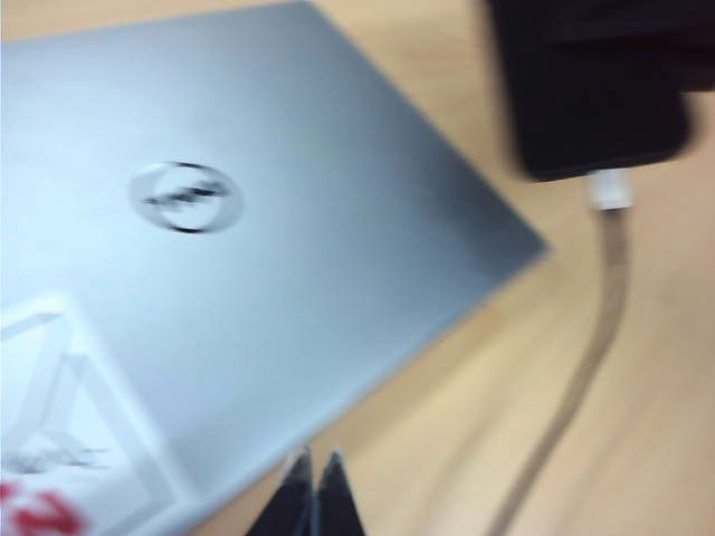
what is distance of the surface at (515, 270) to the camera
Maybe 27.2 centimetres.
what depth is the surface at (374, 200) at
The camera is 26.5 centimetres from the surface at (374, 200).
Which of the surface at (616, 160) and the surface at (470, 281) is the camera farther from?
That would be the surface at (470, 281).
